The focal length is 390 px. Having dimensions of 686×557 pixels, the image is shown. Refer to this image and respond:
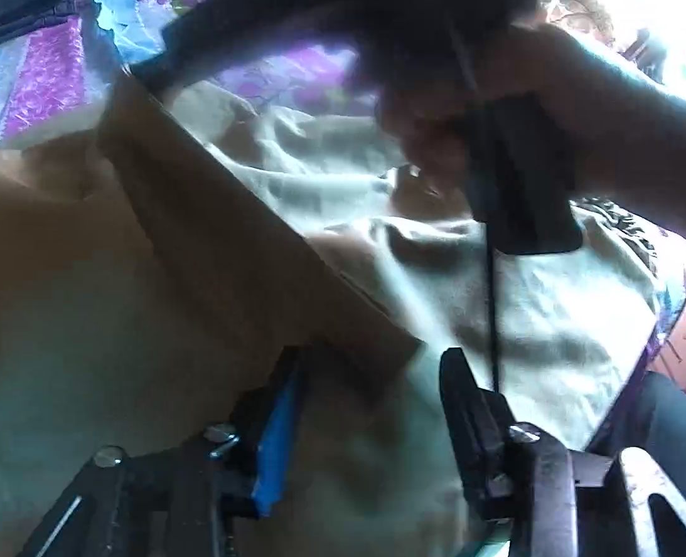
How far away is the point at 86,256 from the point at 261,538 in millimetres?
143

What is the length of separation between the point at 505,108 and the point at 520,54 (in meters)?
0.022

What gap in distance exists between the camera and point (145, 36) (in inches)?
14.09

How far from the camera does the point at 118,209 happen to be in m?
0.172

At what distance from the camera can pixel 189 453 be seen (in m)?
0.073

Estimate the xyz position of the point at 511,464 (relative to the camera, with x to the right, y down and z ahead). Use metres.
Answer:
(0.037, 0.042, 0.073)

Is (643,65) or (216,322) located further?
(643,65)

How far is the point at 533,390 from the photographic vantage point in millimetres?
160

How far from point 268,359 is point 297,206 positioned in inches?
4.08

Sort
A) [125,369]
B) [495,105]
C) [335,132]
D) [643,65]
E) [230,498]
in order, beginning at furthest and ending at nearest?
[643,65]
[335,132]
[125,369]
[495,105]
[230,498]

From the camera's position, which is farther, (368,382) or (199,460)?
(368,382)

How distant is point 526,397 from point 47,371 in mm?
208

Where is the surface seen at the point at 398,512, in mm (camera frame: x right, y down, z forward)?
(18, 81, 115)

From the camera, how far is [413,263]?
19.0cm

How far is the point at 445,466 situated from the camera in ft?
0.417

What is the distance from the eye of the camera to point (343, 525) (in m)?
0.109

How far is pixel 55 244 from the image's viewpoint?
15.1cm

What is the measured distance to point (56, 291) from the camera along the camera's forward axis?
0.139 m

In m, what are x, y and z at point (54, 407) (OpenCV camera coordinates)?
(-0.113, 0.050, 0.112)

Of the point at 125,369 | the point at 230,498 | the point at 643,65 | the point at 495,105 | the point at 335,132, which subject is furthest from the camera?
the point at 643,65

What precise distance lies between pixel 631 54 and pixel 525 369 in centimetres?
161.6

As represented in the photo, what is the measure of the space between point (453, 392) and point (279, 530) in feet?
0.238

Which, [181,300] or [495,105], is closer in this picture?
[495,105]
